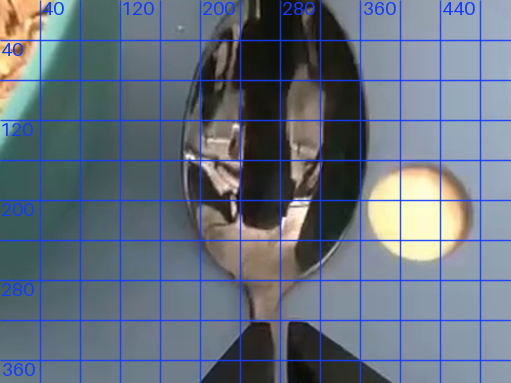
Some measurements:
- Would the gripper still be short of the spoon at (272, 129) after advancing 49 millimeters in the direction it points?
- nope
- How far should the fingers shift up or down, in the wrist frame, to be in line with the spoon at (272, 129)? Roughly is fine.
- 41 millimeters up
